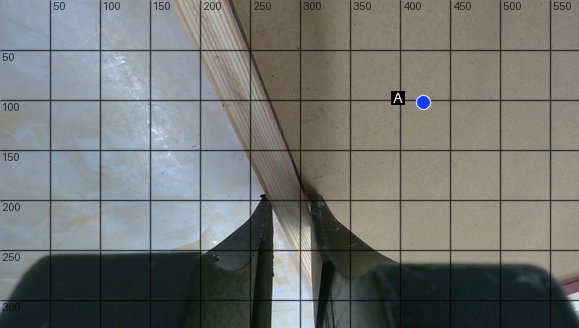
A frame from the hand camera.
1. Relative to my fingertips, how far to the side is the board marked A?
right 6.2 centimetres
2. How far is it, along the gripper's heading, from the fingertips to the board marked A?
3.1 centimetres
